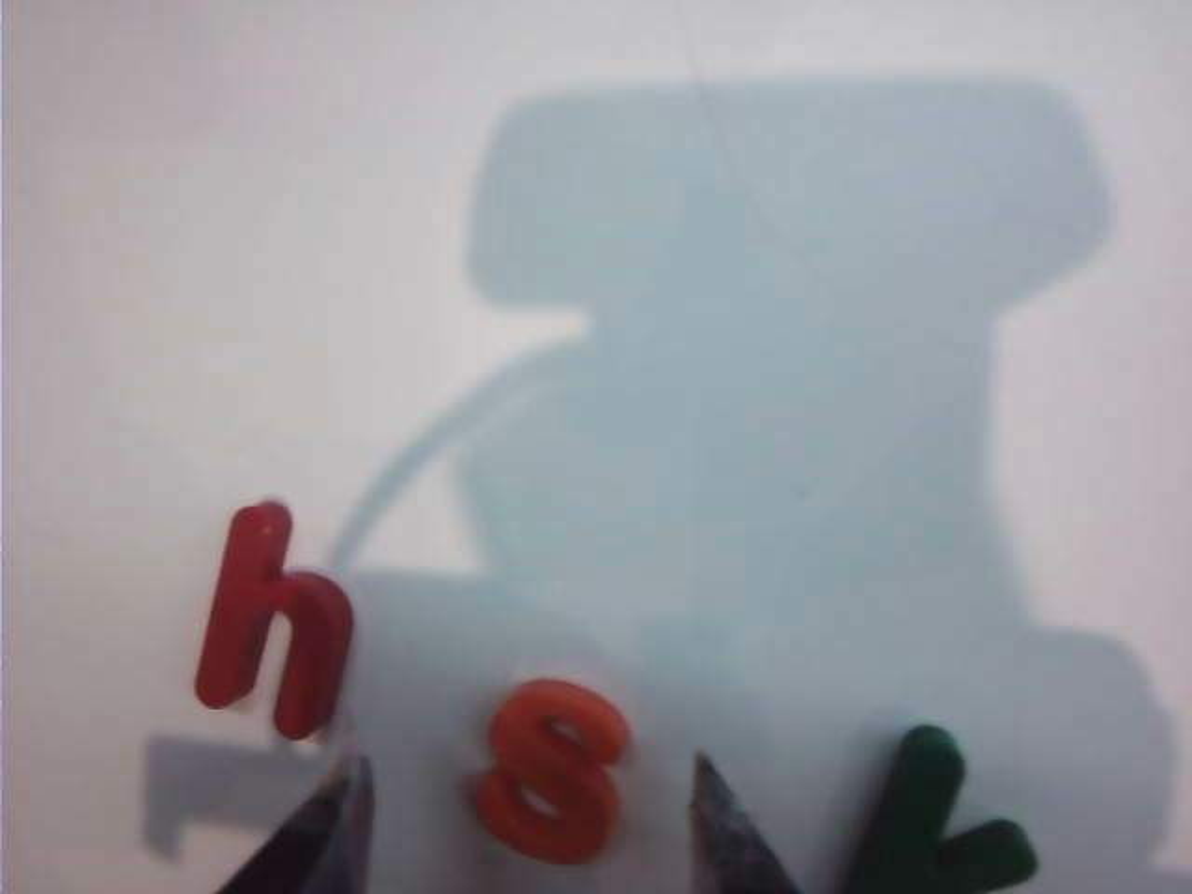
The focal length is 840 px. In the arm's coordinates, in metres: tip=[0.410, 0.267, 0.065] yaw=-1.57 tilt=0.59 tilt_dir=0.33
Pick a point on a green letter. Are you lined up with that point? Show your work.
Green letter: at (939, 827)
Spot straight below the gripper: (576, 716)
Offset right in the picture ~ 0.047 m
Offset up in the picture ~ -0.010 m
Picture right, in the arm's axes = (cos(yaw), sin(yaw)) = (cos(-1.57), sin(-1.57)) = (0.001, -1.000)
Picture up, in the arm's axes = (-sin(yaw), cos(yaw)) = (1.000, 0.001)
Move = offset right * picture right + offset up * picture up = 0.047 * (0.001, -1.000) + (-0.010) * (1.000, 0.001) = (-0.010, -0.047) m
Target = tip + move = (0.410, 0.267) + (-0.010, -0.047) = (0.400, 0.220) m
Distance to move = sqrt((-0.010)**2 + (-0.047)**2) = 0.048 m
Lined up (within 0.02 m)? 0.048 >= 0.02, so no
